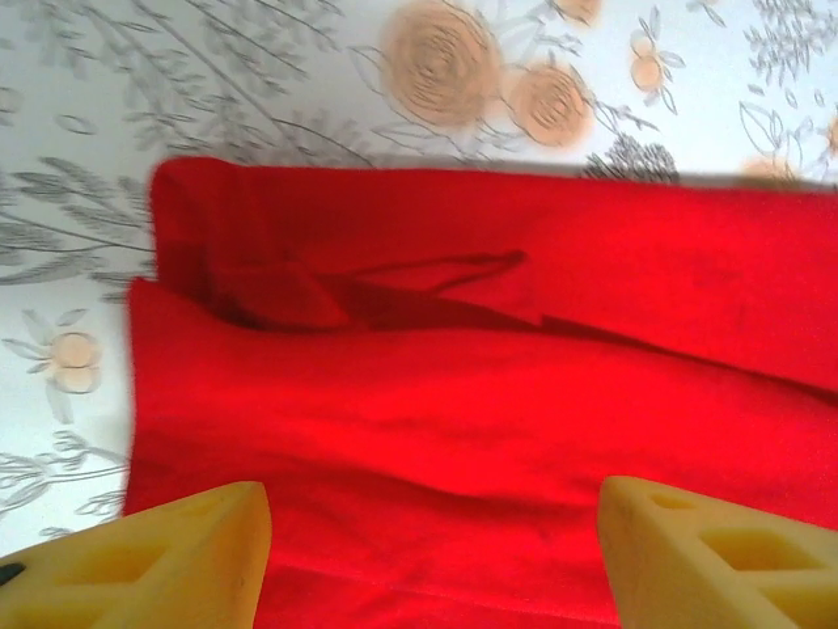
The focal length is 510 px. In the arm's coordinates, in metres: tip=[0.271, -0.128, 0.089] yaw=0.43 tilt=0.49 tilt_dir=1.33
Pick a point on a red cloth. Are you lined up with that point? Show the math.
Red cloth: at (432, 464)
Going straight down, the gripper lands at: (365, 417)
Gap right in the picture ≈ 0.023 m
Gap up in the picture ≈ -0.020 m
Picture right, in the arm's axes = (cos(yaw), sin(yaw)) = (cos(0.43), sin(0.43)) = (0.909, 0.417)
Picture up, in the arm's axes = (-sin(yaw), cos(yaw)) = (-0.417, 0.909)
Move = gap right × picture right + gap up × picture up = 0.023 × (0.909, 0.417) + (-0.020) × (-0.417, 0.909) = (0.029, -0.009) m
Target = tip + move = (0.271, -0.128) + (0.029, -0.009) = (0.300, -0.137) m
Distance to move = √(0.029² + (-0.009)²) = 0.030 m
Lined up (within 0.02 m)? 0.030 ≥ 0.02, so no
